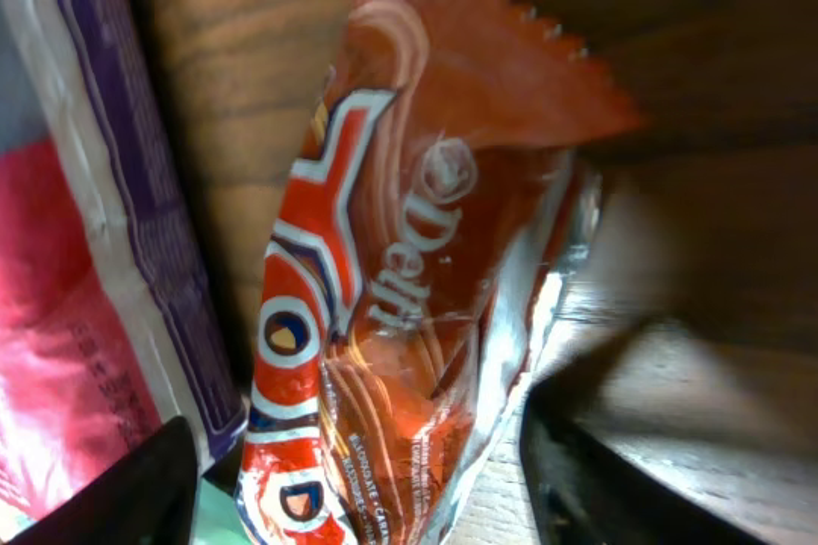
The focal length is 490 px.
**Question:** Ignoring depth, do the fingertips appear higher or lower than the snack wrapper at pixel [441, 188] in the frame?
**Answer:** lower

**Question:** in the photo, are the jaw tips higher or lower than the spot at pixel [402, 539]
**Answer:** higher

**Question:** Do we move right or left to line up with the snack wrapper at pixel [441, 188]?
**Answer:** right

